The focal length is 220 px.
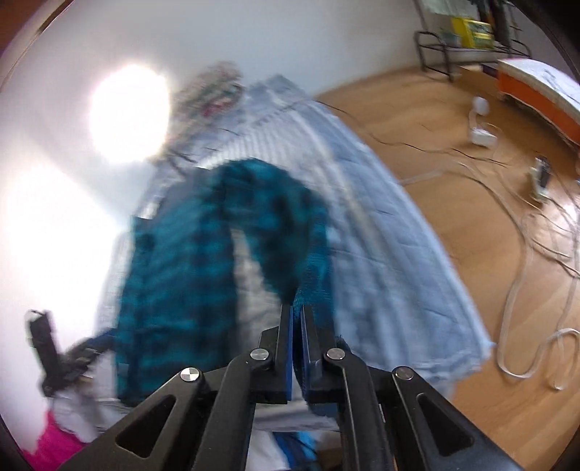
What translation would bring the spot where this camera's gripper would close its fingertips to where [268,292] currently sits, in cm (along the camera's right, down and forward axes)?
(-2.7, 1.7, 17.2)

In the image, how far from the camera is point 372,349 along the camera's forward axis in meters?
0.211

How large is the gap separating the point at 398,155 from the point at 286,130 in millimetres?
560

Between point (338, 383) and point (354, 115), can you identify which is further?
point (354, 115)

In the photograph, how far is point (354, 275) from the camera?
264 mm

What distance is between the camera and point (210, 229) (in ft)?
1.392

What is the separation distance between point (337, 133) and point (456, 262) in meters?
0.489

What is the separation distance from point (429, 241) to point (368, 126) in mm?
1052

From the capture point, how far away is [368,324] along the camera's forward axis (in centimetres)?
22.7

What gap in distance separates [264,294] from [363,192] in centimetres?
21.4

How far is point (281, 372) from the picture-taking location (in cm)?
7.1

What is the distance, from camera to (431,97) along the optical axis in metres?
0.947

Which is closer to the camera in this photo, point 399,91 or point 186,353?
point 186,353

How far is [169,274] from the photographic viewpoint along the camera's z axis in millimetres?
411

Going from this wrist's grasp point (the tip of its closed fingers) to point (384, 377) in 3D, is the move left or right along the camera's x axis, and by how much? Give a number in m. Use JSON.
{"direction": "right", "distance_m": 0.033}

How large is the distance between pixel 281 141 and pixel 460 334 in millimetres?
559

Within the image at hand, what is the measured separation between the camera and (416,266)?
23.8 centimetres

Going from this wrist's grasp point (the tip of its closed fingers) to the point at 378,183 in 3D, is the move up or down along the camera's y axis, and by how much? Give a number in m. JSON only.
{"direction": "up", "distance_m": 0.149}

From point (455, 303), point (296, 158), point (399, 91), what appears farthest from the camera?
point (399, 91)

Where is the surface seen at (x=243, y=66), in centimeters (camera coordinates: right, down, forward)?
(-33.5, -140.4, 124.8)

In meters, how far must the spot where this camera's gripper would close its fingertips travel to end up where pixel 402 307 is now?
0.156

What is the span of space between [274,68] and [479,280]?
181.7cm

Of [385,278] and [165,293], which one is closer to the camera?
[385,278]

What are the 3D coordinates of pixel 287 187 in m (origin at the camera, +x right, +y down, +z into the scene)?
(-0.001, -0.115, 0.389)

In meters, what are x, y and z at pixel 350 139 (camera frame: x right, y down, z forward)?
(0.137, -0.247, 0.439)

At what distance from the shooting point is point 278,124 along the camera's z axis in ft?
2.044

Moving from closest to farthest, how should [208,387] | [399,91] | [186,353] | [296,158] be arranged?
[208,387]
[186,353]
[296,158]
[399,91]
